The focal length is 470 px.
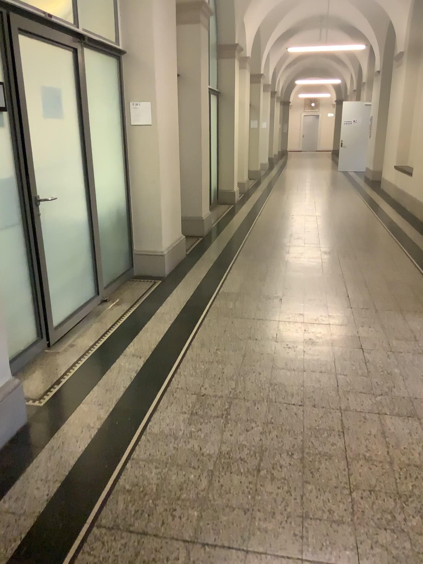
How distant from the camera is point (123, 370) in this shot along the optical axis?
3.05m

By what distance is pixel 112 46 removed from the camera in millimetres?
4227

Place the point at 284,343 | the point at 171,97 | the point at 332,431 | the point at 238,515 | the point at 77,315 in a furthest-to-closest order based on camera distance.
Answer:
the point at 171,97, the point at 77,315, the point at 284,343, the point at 332,431, the point at 238,515

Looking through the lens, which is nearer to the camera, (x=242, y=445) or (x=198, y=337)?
(x=242, y=445)

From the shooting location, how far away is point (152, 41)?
4340 millimetres

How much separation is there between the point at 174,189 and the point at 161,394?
2752mm

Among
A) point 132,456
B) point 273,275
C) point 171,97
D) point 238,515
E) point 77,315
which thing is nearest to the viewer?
point 238,515

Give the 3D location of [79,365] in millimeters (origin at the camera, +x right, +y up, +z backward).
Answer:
(-869, -595, -3107)

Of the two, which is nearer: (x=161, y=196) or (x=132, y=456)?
(x=132, y=456)

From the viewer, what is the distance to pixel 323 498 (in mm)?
1977

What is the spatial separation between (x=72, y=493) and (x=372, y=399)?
168 cm

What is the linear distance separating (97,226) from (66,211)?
0.57m

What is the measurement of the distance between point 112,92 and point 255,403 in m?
3.34

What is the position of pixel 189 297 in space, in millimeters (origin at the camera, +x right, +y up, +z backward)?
(-196, -200, -4344)

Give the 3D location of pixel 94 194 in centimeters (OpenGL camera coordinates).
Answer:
(-100, 71, -406)

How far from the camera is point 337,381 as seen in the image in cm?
288

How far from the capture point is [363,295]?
4.39 metres

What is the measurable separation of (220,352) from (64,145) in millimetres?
1903

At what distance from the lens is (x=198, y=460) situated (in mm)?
2203

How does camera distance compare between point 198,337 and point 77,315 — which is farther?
point 77,315

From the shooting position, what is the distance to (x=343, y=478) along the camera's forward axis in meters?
2.09

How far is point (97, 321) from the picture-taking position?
3.85 m

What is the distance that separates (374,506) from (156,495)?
2.97 feet
